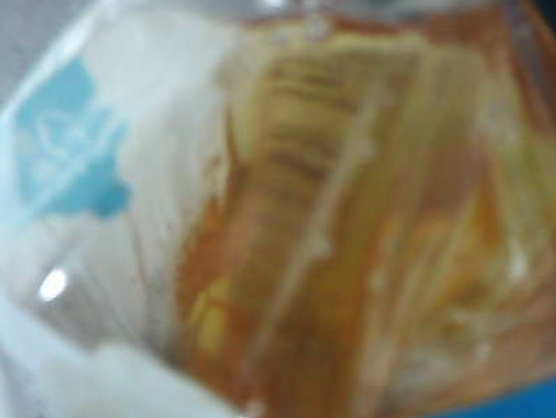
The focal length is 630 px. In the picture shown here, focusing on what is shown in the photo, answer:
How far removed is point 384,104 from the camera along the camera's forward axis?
203 mm

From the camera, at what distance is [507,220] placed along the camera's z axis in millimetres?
178

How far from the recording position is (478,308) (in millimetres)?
167

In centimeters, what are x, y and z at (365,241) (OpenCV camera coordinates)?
(2.3, 0.8, 16.7)

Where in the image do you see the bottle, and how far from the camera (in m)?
[308, 231], 0.167 m

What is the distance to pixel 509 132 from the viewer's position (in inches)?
7.39

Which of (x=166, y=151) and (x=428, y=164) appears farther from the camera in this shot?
(x=166, y=151)

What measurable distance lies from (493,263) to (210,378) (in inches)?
4.03

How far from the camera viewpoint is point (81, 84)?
24.1cm

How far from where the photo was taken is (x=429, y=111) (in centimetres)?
19.7

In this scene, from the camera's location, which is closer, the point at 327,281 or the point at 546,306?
the point at 327,281

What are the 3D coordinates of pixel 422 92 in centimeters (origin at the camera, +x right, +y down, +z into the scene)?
(4.7, -3.7, 20.2)

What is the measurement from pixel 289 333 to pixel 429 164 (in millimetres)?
90

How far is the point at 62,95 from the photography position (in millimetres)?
240

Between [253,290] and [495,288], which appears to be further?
[495,288]

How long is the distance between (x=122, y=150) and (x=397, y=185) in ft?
0.309

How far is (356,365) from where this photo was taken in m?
0.111

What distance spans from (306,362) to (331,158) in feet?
0.304
